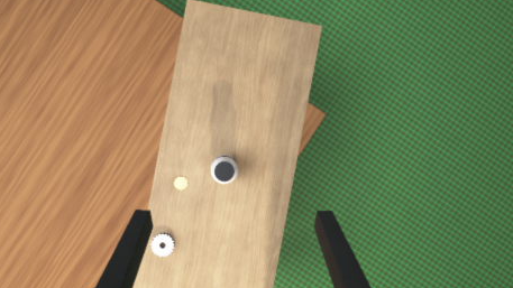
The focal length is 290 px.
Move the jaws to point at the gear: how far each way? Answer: Left 12.3 centimetres and down 27.9 centimetres.
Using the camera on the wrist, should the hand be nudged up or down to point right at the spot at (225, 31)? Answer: Up.
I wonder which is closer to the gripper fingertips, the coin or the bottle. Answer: The bottle.
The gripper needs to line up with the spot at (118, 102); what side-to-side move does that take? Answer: Left 20.4 centimetres.
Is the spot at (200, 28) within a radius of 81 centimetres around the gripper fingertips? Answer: Yes.
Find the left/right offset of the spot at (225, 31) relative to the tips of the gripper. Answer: Left 1.7 centimetres.
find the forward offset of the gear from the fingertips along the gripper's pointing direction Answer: 24.7 centimetres.
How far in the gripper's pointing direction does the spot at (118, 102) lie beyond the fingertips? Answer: 37.1 centimetres.
